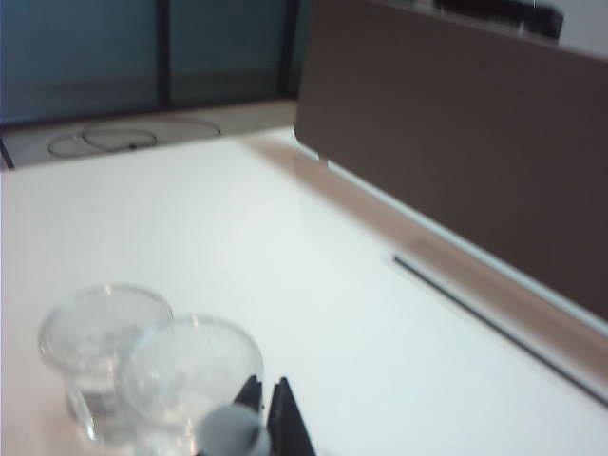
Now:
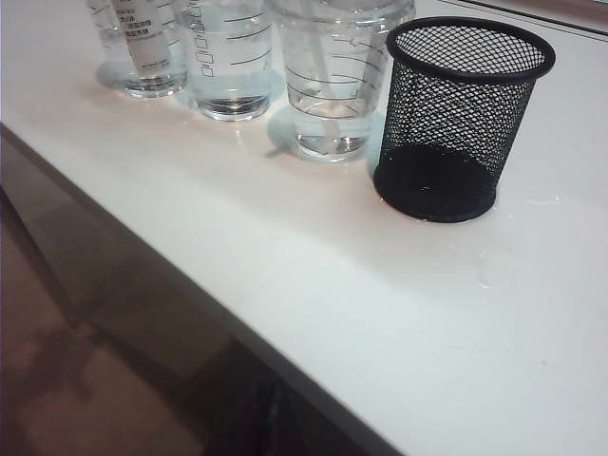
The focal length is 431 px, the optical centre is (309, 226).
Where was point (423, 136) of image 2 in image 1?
out of view
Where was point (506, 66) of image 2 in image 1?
out of view
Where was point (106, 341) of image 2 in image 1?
out of view
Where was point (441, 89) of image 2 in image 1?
out of view
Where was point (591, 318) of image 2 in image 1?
out of view
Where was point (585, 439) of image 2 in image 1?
out of view
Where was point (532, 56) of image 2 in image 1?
out of view
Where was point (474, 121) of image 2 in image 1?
out of view
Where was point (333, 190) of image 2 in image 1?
out of view
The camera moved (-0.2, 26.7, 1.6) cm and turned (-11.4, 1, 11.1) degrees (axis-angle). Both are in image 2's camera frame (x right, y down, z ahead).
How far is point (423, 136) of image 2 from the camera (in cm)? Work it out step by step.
Match in image 1: out of view, so can't triangulate
Estimated depth ≈ 25.6 cm
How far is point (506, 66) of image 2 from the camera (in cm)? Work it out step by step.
Match in image 1: out of view, so can't triangulate
Estimated depth ≈ 24.7 cm
